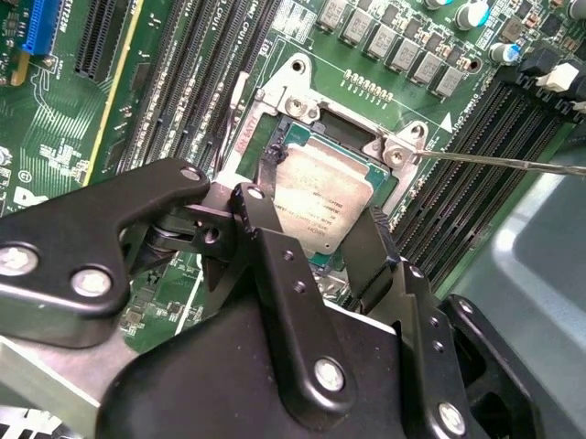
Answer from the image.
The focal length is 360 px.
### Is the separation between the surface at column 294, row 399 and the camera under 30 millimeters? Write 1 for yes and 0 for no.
0

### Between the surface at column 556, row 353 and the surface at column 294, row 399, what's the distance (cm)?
12 centimeters

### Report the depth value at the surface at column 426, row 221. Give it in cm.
17 centimeters

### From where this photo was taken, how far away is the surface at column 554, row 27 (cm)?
14 centimeters

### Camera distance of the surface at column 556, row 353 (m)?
0.13 meters

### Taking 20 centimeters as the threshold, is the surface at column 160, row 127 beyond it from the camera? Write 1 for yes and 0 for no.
0

